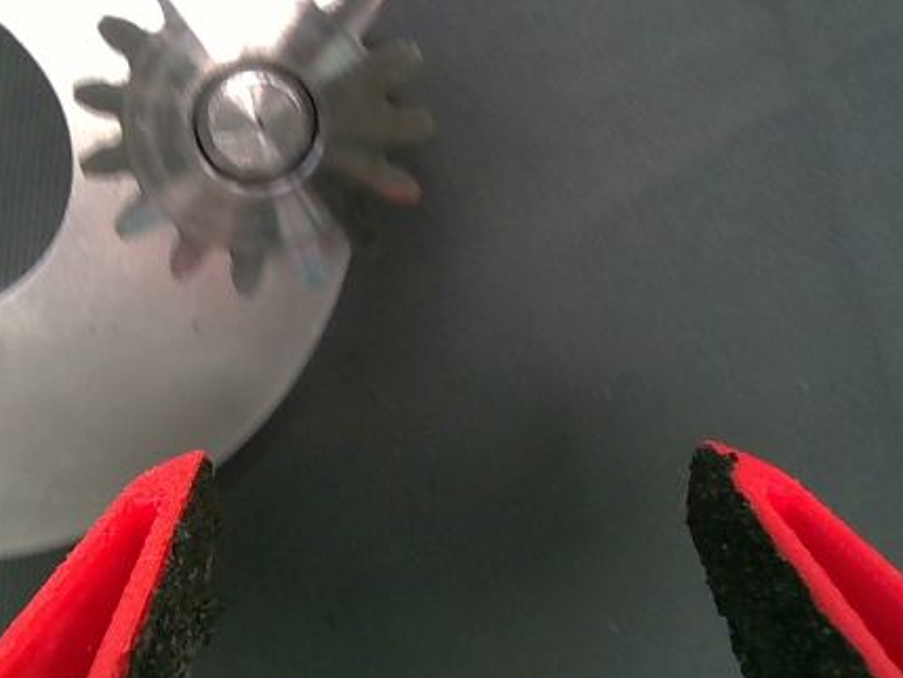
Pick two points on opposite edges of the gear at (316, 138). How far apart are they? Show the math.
True size ≈ 4.8 cm
Opposite edges: (121, 140), (428, 137)
Apparent size = √((428 - 121)² + (140 - 137)²) = 307 px
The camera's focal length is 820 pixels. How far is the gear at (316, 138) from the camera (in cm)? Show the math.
Distance = focal length × true size / apparent size = 820 × 4.8 / 307 = 12.8 cm
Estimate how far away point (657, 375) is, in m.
0.154
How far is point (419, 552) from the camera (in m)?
0.159
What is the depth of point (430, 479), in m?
0.152
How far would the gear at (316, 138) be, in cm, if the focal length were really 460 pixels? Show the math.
Distance = focal length × true size / apparent size = 460 × 4.8 / 307 = 7.2 cm
